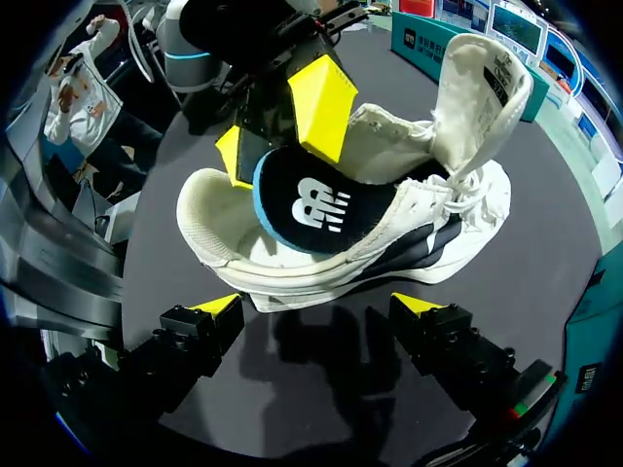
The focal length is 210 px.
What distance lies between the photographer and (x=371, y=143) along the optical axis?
115mm

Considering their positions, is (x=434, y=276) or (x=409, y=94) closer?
(x=434, y=276)

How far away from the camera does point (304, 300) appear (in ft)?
0.514

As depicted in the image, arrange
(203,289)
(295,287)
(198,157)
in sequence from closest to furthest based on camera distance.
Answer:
(295,287), (203,289), (198,157)

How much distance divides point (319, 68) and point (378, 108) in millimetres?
44

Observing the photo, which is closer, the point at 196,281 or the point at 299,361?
the point at 299,361

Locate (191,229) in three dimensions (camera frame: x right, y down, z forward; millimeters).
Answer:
(-56, 2, 81)

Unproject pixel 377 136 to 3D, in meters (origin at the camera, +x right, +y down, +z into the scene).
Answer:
(0.036, -0.051, 0.110)

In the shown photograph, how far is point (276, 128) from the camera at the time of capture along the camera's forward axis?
0.122 meters

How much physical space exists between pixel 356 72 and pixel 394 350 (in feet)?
1.568

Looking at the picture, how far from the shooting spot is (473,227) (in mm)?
126

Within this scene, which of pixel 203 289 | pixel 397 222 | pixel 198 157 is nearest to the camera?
pixel 397 222

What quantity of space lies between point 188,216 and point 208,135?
0.292 meters

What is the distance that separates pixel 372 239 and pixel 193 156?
0.317 metres

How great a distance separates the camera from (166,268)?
7.79 inches

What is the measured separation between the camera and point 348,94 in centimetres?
7.6

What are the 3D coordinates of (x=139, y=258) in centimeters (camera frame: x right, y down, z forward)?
(-24.7, 4.8, 20.8)

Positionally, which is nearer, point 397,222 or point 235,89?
point 397,222

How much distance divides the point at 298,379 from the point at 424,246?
14.7cm

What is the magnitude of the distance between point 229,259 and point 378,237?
7.1 cm

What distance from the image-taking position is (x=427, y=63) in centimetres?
31.2

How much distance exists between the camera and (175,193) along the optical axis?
0.249 meters

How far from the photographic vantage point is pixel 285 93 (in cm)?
10.8
